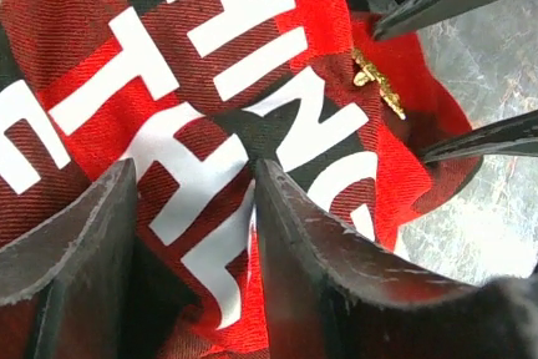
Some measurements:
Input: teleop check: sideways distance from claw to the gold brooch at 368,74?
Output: 6.2cm to the right.
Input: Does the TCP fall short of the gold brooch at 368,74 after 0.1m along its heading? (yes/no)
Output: No.
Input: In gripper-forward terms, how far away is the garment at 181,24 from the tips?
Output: Around 3.6cm.
